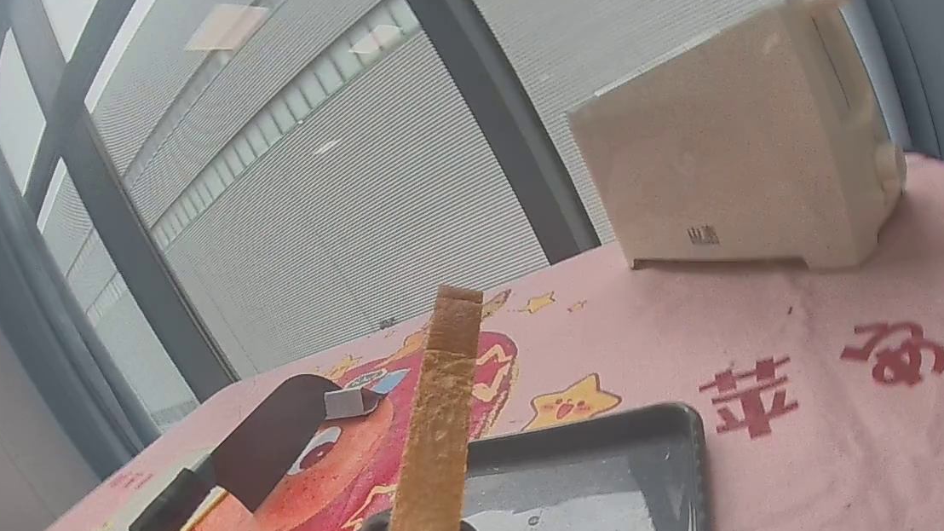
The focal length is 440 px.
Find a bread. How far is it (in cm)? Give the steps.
Pixel: (436, 440)
Opposite edges: (404, 447), (467, 455)
Size in the image = sqrt((467 - 404)^2 + (455 - 447)^2) = 64 px
Real size: about 1.2 cm
Distance from the camera = focal length * real size / size in the image = 440 * 1.2 / 64 = 8.2 cm
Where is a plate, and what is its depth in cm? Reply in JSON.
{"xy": [584, 505], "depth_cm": 18.0}
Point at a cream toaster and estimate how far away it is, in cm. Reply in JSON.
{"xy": [736, 146], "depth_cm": 23.6}
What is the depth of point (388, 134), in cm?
96.6
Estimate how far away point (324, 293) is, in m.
1.261
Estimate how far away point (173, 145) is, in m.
1.293
